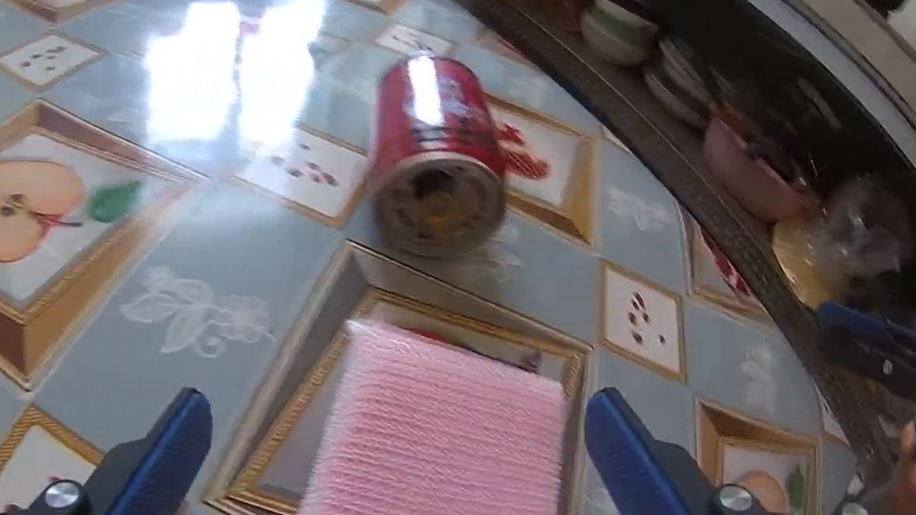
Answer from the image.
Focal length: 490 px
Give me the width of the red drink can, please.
Side to side, the width of the red drink can is about 5.9 cm.

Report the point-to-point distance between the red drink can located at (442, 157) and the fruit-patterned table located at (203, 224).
The estimated distance from the fruit-patterned table to the red drink can is 11.0 cm.

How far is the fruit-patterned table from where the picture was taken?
The z-distance from the camera to the fruit-patterned table is 21.0 cm.

